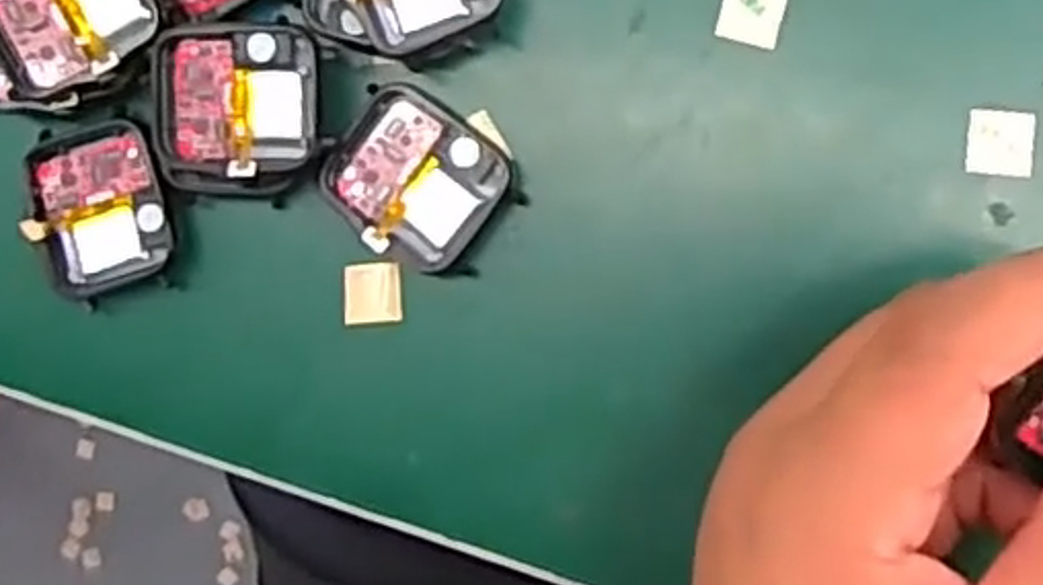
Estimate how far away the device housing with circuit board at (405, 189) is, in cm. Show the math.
Edges: (349, 130), (485, 230)
Real size ≈ 4.4 cm
Size in pixels = √((485 - 349)² + (230 - 130)²) = 169 px
Focal length ≈ 1220 px
Depth = focal length × real size / size in pixels = 1220 × 4.4 / 169 = 31.8 cm
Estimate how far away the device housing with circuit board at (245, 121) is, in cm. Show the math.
Edges: (234, 24), (234, 196)
Real size ≈ 4.4 cm
Size in pixels = 196 - 24 = 172 px
Depth = focal length × real size / size in pixels = 1220 × 4.4 / 172 = 31.2 cm
